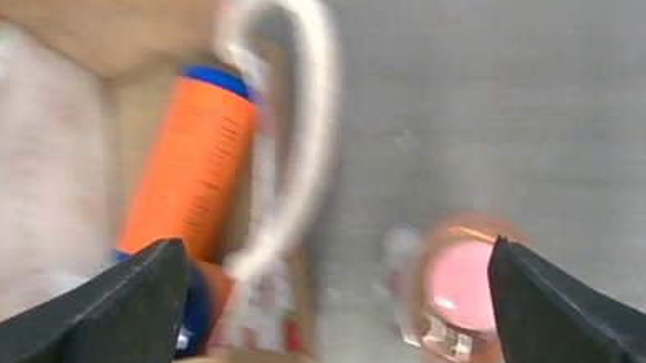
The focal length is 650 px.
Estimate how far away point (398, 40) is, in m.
0.454
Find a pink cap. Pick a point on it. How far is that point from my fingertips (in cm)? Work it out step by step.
Where the fingertips would meet: pixel (336, 254), depth ≈ 14.9 cm
Pink cap: pixel (456, 277), depth ≈ 22.0 cm
Ahead = object depth - fingertip depth = 22.0 - 14.9 = 7.1 cm
Right of the fingertips ≈ 4.0 cm
Down from the fingertips ≈ 1.6 cm
Straight-line distance = sqrt(ahead^2 + right^2 + down^2) = sqrt(7.1^2 + 4.0^2 + 1.6^2) = 8.3 cm
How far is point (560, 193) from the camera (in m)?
0.417
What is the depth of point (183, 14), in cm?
35.8
